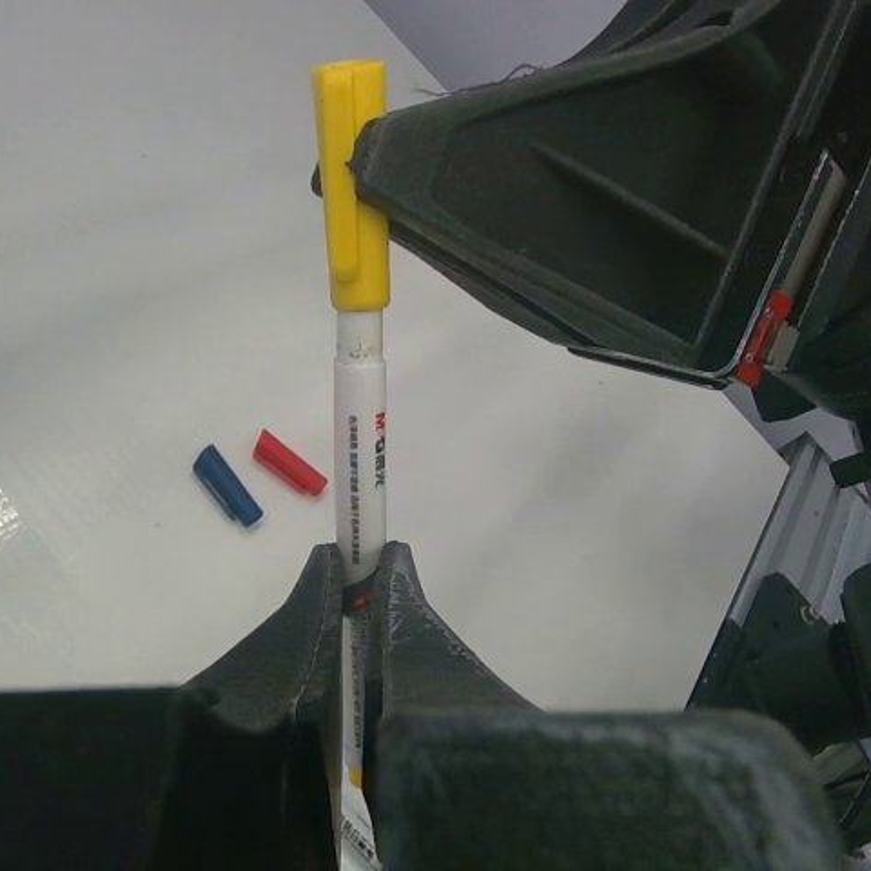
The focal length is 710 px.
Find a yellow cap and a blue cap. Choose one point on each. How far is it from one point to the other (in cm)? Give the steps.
Yellow cap: pixel (349, 86), depth ≈ 11.3 cm
Blue cap: pixel (211, 470), depth ≈ 32.6 cm
Difference across the image ≈ 10.7 cm
Depth difference = 32.6 − 11.3 = 21.3 cm
Total distance = √(difference across the image² + depth difference²) = √(10.7² + 21.3²) = 23.8 cm
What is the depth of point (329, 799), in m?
0.074
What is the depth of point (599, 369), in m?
0.543
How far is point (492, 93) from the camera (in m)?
0.122
